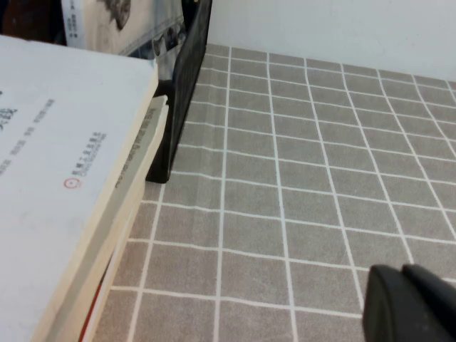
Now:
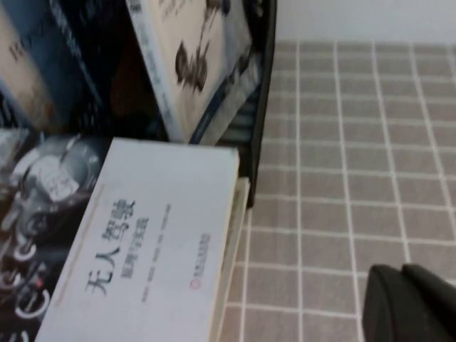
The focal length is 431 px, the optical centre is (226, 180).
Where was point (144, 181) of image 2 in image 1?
[21, 73]
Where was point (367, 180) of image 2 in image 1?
[300, 170]
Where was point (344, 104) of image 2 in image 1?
[275, 103]
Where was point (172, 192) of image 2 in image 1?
[60, 90]
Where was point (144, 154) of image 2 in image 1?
[30, 50]
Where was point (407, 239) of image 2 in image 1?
[344, 227]
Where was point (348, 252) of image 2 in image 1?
[280, 236]
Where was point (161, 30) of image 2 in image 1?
out of view
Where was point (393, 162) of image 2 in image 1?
[327, 157]
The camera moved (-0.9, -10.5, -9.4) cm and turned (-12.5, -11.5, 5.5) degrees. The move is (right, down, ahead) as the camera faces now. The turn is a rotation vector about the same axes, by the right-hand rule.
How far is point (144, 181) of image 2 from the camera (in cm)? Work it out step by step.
Match in image 1: (21, 73)
Lens distortion: small
With the camera's turn undone = (21, 73) rotated by (12.5, 11.5, -5.5) degrees = (95, -5)
Disparity in y = -5 − 181 = -186 px
Pixels from centre = -5 − 180 = -185 px
Depth = (focal length × move down − pixels from centre × move ahead) / disparity = (431 × (-10.5) − (-185) × (-9.4)) / (-186) = (-4525.5 − 1739) / (-186) = -6264.5 / (-186) = 33.7 cm
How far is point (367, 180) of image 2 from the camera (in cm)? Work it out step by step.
Match in image 1: (300, 170)
Lens distortion: small
With the camera's turn undone = (300, 170) rotated by (12.5, 11.5, -5.5) degrees = (392, 58)
Disparity in y = 58 − 180 = -122 px
Pixels from centre = 58 − 180 = -122 px
Depth = (focal length × move down − pixels from centre × move ahead) / disparity = (431 × (-10.5) − (-122) × (-9.4)) / (-122) = (-4525.5 − 1146.8) / (-122) = -5672.3 / (-122) = 46.5 cm
